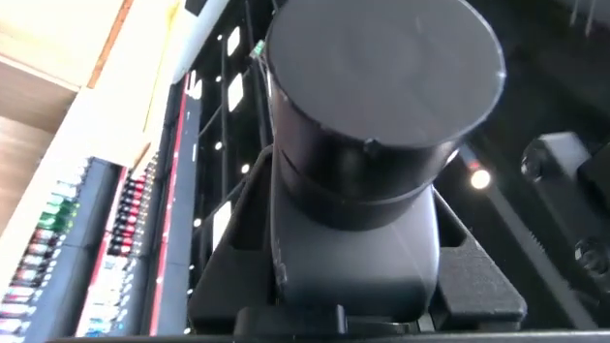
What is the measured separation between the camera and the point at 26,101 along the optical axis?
66.8 centimetres

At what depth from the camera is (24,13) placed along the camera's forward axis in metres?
0.575

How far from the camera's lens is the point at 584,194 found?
0.176 metres

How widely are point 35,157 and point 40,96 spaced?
13.3cm

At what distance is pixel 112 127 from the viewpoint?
0.784 m

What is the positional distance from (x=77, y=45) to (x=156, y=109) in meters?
0.293

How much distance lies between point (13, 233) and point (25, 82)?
389mm

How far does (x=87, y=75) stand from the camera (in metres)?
0.676

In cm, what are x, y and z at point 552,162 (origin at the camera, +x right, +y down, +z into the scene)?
(14.9, -0.6, 18.9)

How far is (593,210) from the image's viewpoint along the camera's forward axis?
17.2 cm

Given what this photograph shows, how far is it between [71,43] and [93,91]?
0.104m

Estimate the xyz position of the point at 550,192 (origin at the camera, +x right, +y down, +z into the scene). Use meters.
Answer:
(0.150, 0.013, 0.193)

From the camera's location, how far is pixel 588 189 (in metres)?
0.177

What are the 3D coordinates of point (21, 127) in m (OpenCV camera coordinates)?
(-0.629, -0.098, 0.685)

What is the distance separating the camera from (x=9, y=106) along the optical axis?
0.665 metres

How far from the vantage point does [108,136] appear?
0.796 m
